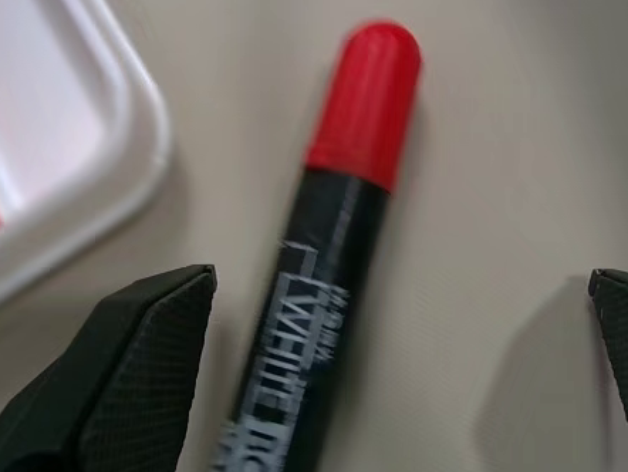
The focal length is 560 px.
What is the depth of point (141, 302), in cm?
7.6
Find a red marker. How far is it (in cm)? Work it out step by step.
Position in the image: (318, 316)
Edge pixels: (266, 297), (354, 321)
Apparent span = √((354 - 266)² + (321 - 297)²) = 91 px
Physical span ≈ 1.5 cm
Depth = focal length · physical span / apparent span = 560 · 1.5 / 91 = 9.2 cm
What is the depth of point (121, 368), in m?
0.065
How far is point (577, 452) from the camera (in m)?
0.099
